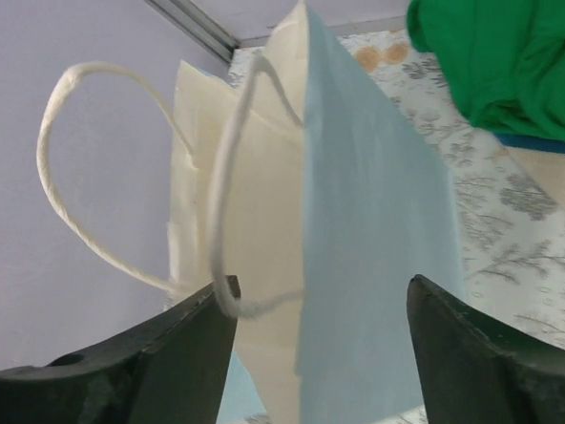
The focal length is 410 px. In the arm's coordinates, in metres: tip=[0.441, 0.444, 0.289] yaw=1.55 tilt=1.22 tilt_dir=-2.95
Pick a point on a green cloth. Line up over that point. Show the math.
Green cloth: pixel (562, 72)
Where the gripper would land: (475, 328)
Error right in the picture ~ 0.099 m
Error up in the picture ~ 0.175 m
Picture right, in the arm's axes = (cos(yaw), sin(yaw)) = (cos(1.55), sin(1.55)) = (0.021, 1.000)
Picture up, in the arm's axes = (-sin(yaw), cos(yaw)) = (-1.000, 0.021)
Move = error right * picture right + error up * picture up = 0.099 * (0.021, 1.000) + 0.175 * (-1.000, 0.021) = (-0.173, 0.103) m
Goal = tip + move = (0.441, 0.444) + (-0.173, 0.103) = (0.268, 0.547) m
Distance to move = sqrt((-0.173)**2 + 0.103**2) = 0.201 m
Lined up to begin with (within 0.02 m)? 0.201 >= 0.02, so no
